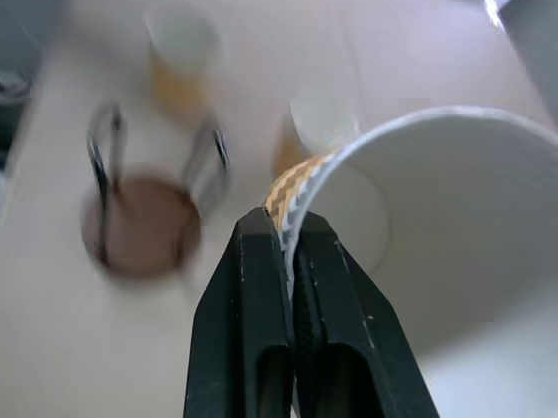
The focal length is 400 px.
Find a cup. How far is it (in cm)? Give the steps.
Location: (183, 37)
Endpoints: (151, 66), (212, 60)
Size in the image = √((212 − 151)² + (66 − 60)²) = 61 px
Actual size ≈ 6.1 cm
Depth = focal length × actual size / size in the image = 400 × 6.1 / 61 = 40.0 cm
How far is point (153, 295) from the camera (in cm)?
32.8
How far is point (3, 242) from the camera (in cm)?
31.4
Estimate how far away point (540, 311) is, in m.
0.108
